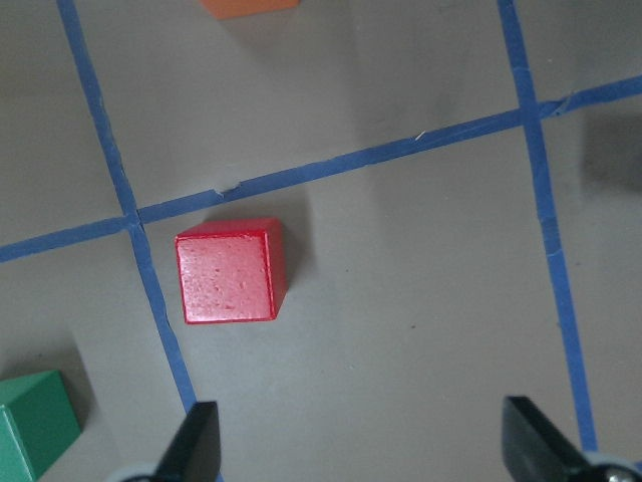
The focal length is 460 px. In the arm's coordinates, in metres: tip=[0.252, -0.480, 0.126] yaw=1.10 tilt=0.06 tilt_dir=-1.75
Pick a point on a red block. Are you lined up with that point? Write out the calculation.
Red block: at (231, 260)
Where the gripper would land: (354, 311)
Gap right in the picture ≈ -0.063 m
Gap up in the picture ≈ 0.041 m
Picture right, in the arm's axes = (cos(yaw), sin(yaw)) = (cos(1.10), sin(1.10)) = (0.454, 0.891)
Picture up, in the arm's axes = (-sin(yaw), cos(yaw)) = (-0.891, 0.454)
Move = gap right · picture right + gap up · picture up = -0.063 · (0.454, 0.891) + 0.041 · (-0.891, 0.454) = (-0.065, -0.038) m
New position = tip + move = (0.252, -0.480) + (-0.065, -0.038) = (0.187, -0.518) m
Length of the move = √((-0.065)² + (-0.038)²) = 0.075 m
Lined up (within 0.02 m)? 0.075 ≥ 0.02, so no
